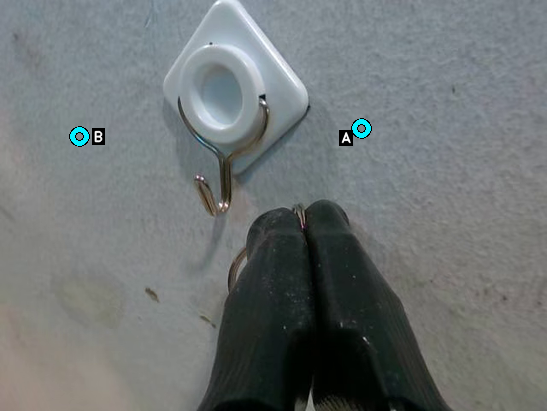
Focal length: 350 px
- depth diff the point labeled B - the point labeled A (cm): 6.2
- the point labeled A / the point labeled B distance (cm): 12.9
